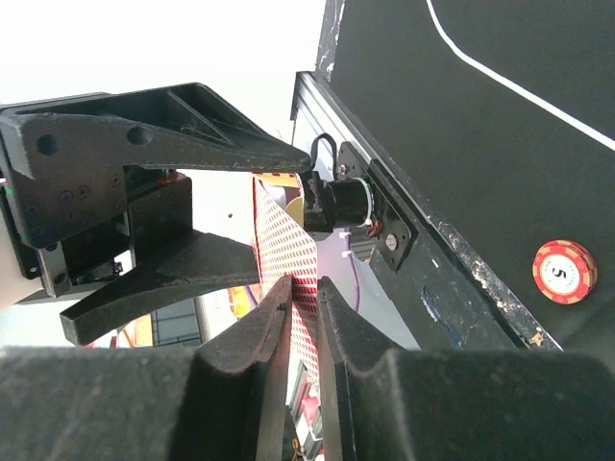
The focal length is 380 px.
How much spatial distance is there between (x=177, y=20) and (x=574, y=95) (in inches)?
20.81

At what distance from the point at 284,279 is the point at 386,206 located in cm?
34.0

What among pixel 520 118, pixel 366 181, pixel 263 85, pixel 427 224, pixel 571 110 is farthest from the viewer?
pixel 263 85

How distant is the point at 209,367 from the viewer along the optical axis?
0.136 ft

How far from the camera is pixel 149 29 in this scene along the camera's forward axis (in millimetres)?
545

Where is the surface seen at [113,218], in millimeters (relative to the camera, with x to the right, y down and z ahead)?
(-103, -8, 198)

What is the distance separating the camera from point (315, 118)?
644mm

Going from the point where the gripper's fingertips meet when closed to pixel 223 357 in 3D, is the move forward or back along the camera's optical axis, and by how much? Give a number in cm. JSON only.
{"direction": "back", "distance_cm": 7.8}

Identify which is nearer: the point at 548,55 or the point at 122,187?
the point at 122,187

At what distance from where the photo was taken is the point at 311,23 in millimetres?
599

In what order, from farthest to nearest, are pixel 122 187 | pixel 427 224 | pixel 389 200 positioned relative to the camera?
pixel 389 200 > pixel 427 224 > pixel 122 187

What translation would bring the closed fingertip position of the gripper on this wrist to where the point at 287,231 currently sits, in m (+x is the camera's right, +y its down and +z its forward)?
(-0.007, -0.021, 0.003)

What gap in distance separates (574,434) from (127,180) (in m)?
0.206

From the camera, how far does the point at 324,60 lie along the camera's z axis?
0.579m

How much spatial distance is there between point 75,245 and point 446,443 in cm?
20.0

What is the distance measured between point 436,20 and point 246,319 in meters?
0.353

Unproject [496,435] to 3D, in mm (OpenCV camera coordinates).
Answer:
(15, 16, 30)

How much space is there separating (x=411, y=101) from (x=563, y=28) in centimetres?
16.4

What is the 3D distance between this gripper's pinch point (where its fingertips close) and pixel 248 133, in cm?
9.0

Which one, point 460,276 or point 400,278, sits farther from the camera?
point 400,278

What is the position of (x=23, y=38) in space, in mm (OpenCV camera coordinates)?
(-385, -265, 505)

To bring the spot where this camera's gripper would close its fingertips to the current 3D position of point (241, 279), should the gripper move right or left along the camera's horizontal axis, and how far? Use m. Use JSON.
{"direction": "left", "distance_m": 0.035}

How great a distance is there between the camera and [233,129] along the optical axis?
196mm

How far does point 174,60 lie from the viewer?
587 mm

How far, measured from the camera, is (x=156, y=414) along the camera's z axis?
32mm

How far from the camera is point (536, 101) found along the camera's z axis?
0.858 ft

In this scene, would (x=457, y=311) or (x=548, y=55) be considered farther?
(x=457, y=311)
